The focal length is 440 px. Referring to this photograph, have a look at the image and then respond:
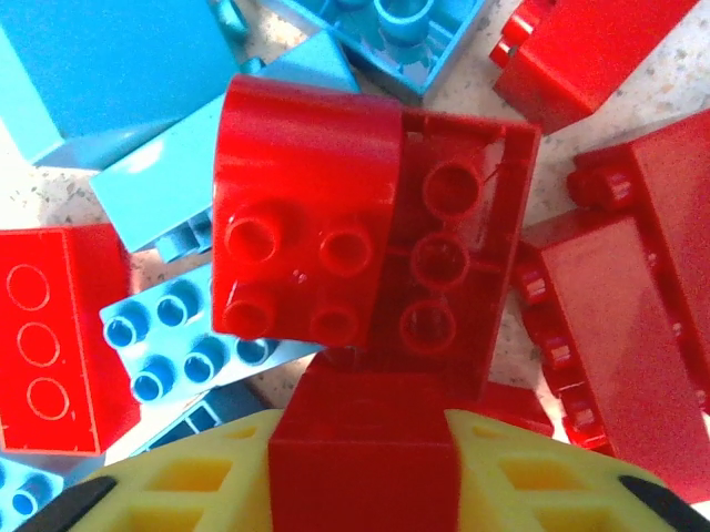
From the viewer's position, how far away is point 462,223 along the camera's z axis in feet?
0.327

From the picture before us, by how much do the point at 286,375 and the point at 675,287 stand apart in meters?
0.100

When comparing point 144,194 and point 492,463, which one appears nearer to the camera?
point 492,463

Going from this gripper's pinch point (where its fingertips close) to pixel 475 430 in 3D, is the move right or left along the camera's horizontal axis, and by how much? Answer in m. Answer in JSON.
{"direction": "right", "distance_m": 0.020}

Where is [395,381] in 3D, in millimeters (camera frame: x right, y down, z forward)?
(9, 25, 96)

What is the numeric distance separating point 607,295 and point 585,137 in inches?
1.83

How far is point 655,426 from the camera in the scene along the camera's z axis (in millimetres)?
90

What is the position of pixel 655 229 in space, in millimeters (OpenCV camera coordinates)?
(58, -8, 84)

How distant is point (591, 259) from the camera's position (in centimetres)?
8.6

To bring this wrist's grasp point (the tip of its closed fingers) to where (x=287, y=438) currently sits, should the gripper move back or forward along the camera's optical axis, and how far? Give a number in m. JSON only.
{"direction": "back", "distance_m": 0.023}

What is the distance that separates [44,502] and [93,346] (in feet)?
0.178

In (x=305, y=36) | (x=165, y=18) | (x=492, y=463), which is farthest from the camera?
(x=305, y=36)

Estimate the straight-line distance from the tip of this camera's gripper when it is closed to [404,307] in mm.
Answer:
29

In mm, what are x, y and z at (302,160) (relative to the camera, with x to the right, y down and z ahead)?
(-9, -19, 75)

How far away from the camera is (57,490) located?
0.426 feet

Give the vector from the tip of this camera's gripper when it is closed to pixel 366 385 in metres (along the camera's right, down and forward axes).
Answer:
(0.001, -0.010, 0.002)

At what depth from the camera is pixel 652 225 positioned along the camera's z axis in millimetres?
84

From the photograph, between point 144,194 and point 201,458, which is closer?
point 201,458

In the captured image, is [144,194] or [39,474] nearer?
[144,194]

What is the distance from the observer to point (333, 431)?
0.073 metres

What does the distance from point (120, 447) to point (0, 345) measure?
0.051 metres

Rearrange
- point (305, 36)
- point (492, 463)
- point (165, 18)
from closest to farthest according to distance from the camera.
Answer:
point (492, 463)
point (165, 18)
point (305, 36)

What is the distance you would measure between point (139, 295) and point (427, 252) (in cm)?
7.6

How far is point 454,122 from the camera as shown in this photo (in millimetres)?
92

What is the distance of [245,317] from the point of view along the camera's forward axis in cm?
8.3

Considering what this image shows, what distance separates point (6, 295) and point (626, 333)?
153 mm

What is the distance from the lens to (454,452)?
6.8 cm
